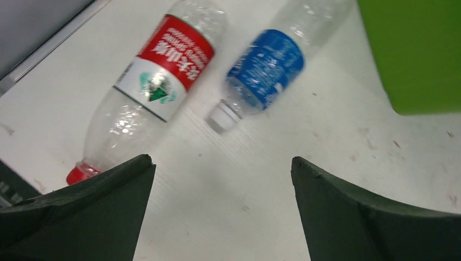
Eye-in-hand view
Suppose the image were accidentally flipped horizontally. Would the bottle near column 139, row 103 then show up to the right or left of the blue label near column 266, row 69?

right

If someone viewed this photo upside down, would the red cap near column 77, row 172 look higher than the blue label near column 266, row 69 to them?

yes

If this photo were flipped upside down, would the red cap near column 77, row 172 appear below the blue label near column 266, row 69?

no

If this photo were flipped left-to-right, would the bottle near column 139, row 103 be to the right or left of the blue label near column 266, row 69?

right

